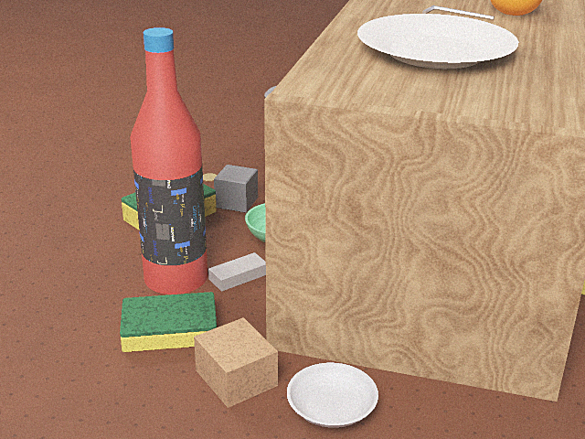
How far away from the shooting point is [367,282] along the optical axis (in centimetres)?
79.3

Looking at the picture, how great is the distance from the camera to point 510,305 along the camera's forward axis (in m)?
0.762

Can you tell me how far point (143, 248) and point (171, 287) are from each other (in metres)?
0.056

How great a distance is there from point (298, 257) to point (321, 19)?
49.40 inches

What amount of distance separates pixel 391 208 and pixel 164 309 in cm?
29.0

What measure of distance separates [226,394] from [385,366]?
0.169 meters

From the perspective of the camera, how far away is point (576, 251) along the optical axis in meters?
0.717

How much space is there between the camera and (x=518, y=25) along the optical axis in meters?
0.945

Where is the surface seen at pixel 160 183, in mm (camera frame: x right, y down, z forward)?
(-143, -39, 883)

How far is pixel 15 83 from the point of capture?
154.4cm

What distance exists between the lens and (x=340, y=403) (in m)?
0.791

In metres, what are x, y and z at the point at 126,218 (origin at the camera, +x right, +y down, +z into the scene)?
(-0.221, -0.002, 1.093)

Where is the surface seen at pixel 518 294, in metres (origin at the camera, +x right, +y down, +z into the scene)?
(0.212, 0.071, 0.754)

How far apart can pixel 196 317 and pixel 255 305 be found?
0.089m

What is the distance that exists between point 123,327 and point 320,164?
284mm

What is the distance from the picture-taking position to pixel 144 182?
2.918 ft

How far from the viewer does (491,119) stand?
69.7 centimetres

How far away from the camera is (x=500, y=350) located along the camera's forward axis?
31.09 inches
